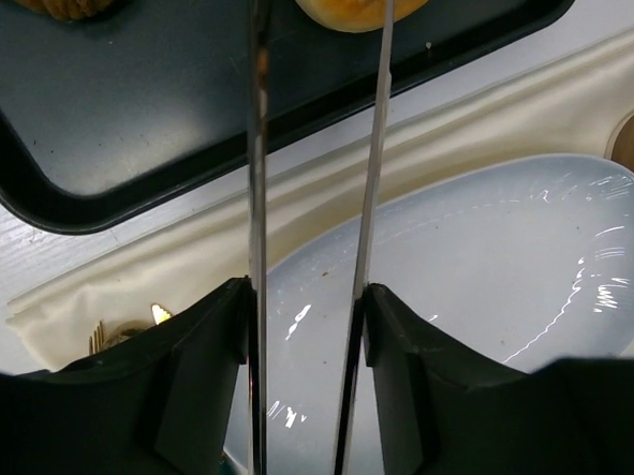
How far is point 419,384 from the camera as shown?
68 mm

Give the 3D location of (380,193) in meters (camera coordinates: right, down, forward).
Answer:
(0.038, -0.026, 0.255)

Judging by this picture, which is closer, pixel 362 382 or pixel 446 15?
pixel 446 15

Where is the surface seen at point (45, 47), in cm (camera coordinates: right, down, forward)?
(-13.5, -9.4, 21.1)

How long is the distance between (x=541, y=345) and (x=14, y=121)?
0.361 metres

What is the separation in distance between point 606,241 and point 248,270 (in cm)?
24.7

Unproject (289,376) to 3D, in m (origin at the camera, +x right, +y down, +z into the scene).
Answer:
(-0.018, 0.090, 0.271)

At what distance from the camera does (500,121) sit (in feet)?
0.855

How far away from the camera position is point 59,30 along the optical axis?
0.689 feet

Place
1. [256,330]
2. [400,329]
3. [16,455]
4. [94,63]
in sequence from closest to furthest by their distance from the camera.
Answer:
[16,455] < [400,329] < [256,330] < [94,63]

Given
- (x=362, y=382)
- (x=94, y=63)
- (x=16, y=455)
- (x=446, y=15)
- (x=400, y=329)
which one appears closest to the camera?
(x=16, y=455)

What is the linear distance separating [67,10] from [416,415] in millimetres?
215

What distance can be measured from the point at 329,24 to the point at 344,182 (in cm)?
8.5

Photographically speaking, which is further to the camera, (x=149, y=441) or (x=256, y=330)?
(x=256, y=330)

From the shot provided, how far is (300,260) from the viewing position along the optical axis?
24.0 centimetres

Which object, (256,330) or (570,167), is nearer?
(256,330)

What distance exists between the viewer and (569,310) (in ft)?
0.998

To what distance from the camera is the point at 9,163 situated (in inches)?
8.26

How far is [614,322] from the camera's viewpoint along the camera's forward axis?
0.981 feet

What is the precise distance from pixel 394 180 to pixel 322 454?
188mm

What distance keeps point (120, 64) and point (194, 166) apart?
63mm

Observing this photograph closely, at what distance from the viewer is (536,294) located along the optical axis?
0.299m

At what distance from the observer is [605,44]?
0.271 metres
